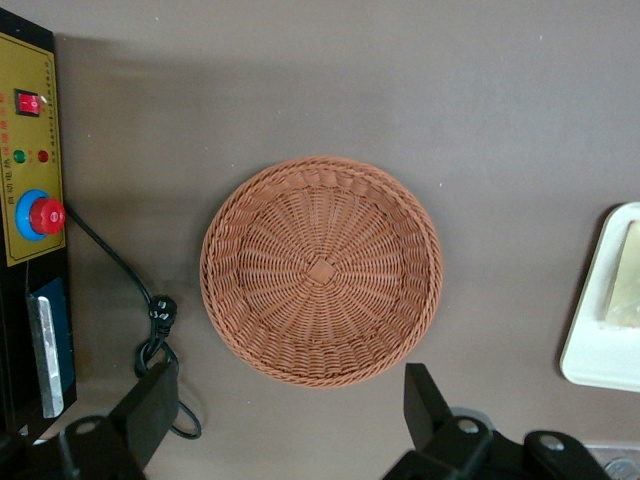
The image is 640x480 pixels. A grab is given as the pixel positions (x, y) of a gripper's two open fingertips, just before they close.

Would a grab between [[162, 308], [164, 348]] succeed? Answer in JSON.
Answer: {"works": false, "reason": "too_narrow"}

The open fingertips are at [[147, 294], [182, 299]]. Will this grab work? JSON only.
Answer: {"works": false, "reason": "slips"}

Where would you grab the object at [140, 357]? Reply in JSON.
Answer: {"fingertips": [[144, 330], [179, 336]]}

